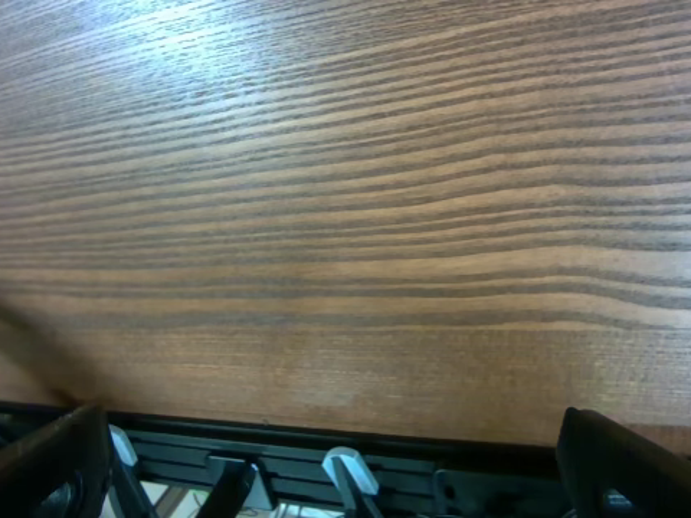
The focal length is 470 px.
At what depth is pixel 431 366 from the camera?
0.901ft

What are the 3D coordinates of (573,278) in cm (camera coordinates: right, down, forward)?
(11.1, 0.9, 22.7)

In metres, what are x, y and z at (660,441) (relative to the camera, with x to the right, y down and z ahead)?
(0.170, 0.098, 0.250)

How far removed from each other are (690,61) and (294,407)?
0.942ft

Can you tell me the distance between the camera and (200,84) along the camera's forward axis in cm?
24.3

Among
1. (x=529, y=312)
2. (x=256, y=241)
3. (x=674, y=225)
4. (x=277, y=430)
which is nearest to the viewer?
(x=674, y=225)

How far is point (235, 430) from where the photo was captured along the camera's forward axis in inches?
13.59

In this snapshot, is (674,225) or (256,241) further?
(256,241)

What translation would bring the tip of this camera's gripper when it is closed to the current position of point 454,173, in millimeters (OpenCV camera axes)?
(52, -76, 128)

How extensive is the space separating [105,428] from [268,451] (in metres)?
0.257

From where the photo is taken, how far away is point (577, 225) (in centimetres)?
21.5

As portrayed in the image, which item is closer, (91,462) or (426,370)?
(91,462)

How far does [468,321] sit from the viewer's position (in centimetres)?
25.4

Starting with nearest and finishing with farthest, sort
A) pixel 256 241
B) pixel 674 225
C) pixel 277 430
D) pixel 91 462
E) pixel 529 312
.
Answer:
pixel 91 462 → pixel 674 225 → pixel 529 312 → pixel 256 241 → pixel 277 430

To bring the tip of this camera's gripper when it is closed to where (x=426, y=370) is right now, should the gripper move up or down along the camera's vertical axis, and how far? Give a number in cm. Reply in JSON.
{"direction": "down", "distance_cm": 3.1}

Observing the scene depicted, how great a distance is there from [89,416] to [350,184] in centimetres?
17.6

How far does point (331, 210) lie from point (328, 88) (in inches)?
2.45

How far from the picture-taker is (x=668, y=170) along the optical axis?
19.5 cm

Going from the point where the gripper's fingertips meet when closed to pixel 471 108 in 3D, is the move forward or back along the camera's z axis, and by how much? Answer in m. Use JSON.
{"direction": "forward", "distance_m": 0.114}

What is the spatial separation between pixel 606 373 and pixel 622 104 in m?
0.136

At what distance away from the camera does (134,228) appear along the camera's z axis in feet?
0.983

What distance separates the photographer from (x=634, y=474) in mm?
73

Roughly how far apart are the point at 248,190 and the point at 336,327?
9.6 cm

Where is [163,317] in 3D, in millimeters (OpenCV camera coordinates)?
(-128, 41, 327)

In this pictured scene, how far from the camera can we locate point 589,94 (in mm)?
192

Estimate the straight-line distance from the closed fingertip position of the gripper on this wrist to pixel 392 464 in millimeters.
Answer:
224

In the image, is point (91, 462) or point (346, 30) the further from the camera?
point (346, 30)
